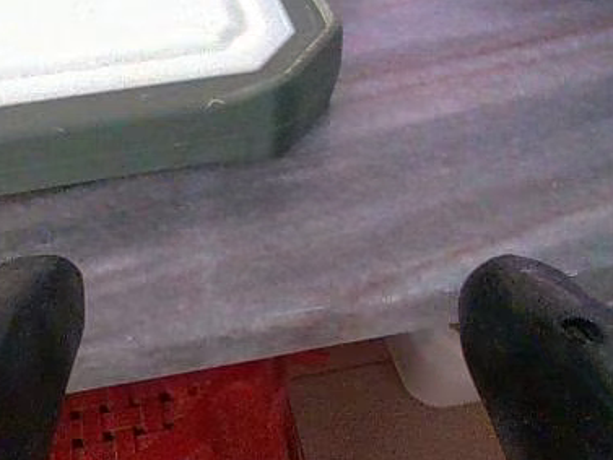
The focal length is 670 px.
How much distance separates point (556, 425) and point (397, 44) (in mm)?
127

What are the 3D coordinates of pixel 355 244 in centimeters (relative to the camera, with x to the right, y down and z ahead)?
(1.0, 0.3, 13.9)

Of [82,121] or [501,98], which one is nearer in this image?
[82,121]

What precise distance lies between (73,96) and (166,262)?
3.8cm

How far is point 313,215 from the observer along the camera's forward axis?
0.469 feet

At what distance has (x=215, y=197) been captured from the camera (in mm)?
144

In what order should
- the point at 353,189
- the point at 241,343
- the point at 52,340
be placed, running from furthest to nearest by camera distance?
the point at 353,189, the point at 241,343, the point at 52,340

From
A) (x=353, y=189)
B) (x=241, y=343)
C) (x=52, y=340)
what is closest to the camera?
(x=52, y=340)

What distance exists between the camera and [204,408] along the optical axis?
1.245 feet

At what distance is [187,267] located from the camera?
0.132 metres

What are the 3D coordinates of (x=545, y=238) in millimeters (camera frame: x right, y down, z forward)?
(50, 2, 144)

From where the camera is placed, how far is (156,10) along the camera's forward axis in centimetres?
14.9

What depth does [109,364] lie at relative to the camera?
12.1cm

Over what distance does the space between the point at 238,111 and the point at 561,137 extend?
0.257 ft

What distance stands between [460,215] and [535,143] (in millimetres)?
31

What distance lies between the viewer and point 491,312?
9.8 centimetres

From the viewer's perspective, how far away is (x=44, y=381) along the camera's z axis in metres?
0.081

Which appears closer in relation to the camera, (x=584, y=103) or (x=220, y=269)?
(x=220, y=269)

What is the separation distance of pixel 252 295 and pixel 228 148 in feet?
0.113

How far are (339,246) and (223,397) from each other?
0.270 m

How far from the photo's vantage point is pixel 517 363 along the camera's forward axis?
0.089 meters

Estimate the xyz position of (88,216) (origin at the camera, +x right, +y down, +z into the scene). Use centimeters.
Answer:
(-4.6, -0.3, 13.7)

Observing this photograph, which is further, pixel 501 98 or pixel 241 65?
pixel 501 98
